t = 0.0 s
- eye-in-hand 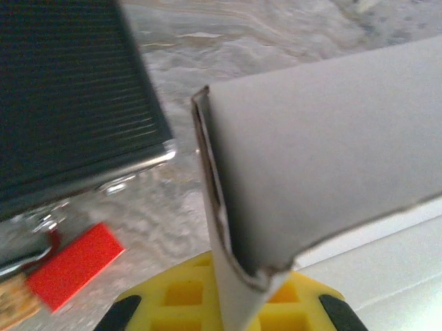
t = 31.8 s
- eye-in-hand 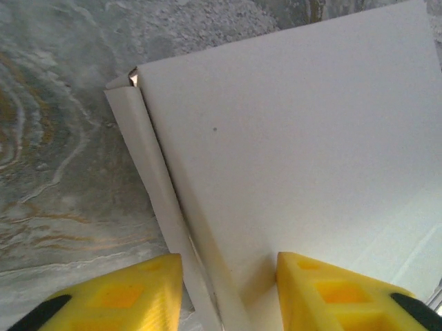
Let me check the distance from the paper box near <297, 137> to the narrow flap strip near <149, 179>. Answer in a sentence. My estimate is 6.2 cm.
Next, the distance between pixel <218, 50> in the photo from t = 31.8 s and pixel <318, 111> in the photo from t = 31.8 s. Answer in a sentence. That's roughly 5.4 cm.
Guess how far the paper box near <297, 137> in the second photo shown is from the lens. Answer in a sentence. It's about 11.4 cm away.
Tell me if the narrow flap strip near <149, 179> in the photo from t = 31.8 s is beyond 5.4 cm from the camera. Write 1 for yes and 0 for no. 1
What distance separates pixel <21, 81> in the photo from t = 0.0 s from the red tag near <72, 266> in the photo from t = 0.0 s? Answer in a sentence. It comes to 12.8 cm.
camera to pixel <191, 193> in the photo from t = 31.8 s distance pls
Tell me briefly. Maybe 8.8 cm.
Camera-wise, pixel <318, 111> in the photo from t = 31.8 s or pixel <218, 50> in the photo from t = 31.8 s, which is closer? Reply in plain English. Pixel <218, 50> in the photo from t = 31.8 s, by the look of it.
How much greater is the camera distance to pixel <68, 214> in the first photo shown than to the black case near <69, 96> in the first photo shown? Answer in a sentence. Pixel <68, 214> in the first photo shown is 4.3 cm farther back.
